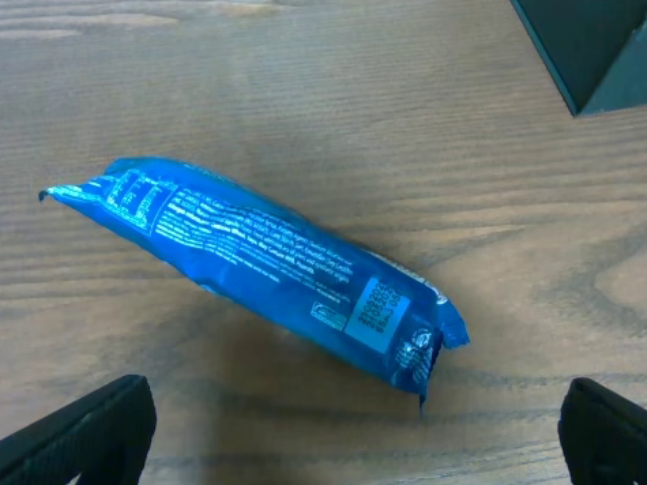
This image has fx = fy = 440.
Prompt: I want to know how far the spot at (225, 383) is from the camera.
Response: About 7.6 inches

Prompt: How long would a straight line from the spot at (63, 60) to the spot at (0, 322) be?
Response: About 6.4 inches

Prompt: Could you estimate how far the spot at (63, 60) is from the camera?
Response: About 11.0 inches

Prompt: From where the camera is, is the spot at (405, 417) the more distant one compared to the spot at (81, 245)?
Response: No

Prompt: What depth does the camera see the spot at (11, 304) at?
Response: About 8.4 inches

Prompt: What is the distance between the camera and the spot at (282, 252)?
Response: About 6.8 inches

Prompt: Not the pixel distance, the real one: how far is the spot at (225, 383) from the spot at (282, 252)?
Response: About 2.6 inches

Prompt: How far away from the viewer does the spot at (0, 322) sit?
Response: About 8.3 inches

